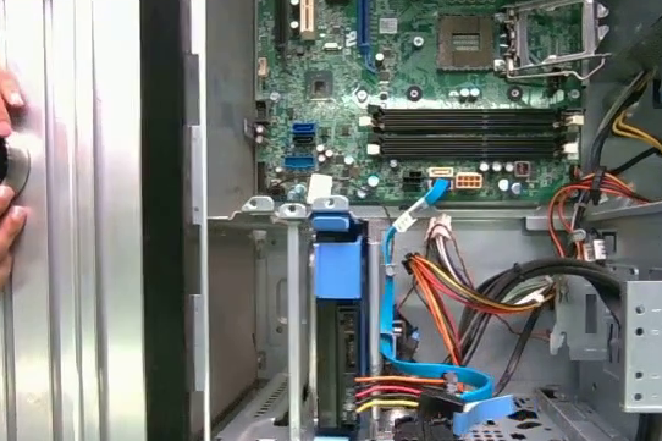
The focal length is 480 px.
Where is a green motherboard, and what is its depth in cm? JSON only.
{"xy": [382, 95], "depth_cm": 36.9}
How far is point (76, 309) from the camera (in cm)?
40.2
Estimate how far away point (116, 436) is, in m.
0.405
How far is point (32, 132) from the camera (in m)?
0.398
